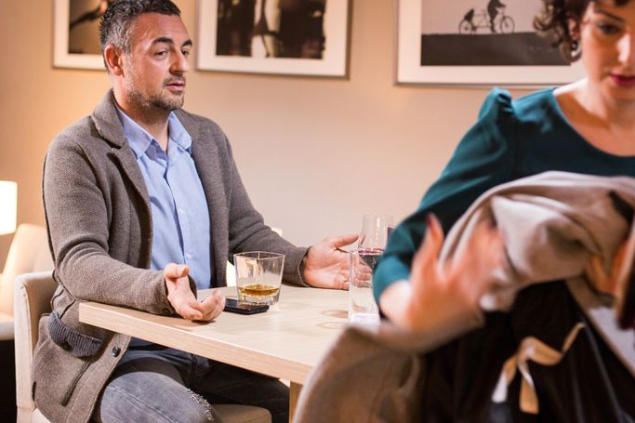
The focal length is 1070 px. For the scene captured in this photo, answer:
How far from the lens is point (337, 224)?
185 inches

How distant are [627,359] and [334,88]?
11.4 feet

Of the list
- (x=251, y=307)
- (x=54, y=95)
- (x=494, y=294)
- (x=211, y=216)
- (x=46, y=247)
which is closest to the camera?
(x=494, y=294)

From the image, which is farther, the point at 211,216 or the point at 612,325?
the point at 211,216

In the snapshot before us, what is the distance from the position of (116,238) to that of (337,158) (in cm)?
203

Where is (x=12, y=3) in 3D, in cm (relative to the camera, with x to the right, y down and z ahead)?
(-183, -125, 644)

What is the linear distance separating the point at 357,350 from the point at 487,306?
0.18 m

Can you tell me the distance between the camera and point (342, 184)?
15.3 ft

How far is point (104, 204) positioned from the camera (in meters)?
2.75

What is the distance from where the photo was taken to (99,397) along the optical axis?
272 cm

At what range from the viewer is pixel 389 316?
1.33 metres

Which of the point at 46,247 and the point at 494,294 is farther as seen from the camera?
the point at 46,247

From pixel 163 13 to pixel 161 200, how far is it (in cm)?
55

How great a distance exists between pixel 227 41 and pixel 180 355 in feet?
8.19

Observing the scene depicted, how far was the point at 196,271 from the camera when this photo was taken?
115 inches

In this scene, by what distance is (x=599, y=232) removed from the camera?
1.22 m

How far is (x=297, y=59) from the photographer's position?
4.76m

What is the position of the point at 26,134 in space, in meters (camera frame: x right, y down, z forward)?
(-1.72, -0.46, 6.37)

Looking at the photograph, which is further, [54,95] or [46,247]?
[54,95]

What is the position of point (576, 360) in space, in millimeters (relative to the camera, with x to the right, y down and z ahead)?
(314, 180, 1302)

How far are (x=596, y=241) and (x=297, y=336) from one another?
1117 millimetres

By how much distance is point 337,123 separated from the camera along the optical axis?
4.67m

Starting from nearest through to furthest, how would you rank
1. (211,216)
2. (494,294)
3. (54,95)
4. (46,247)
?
(494,294) → (211,216) → (46,247) → (54,95)
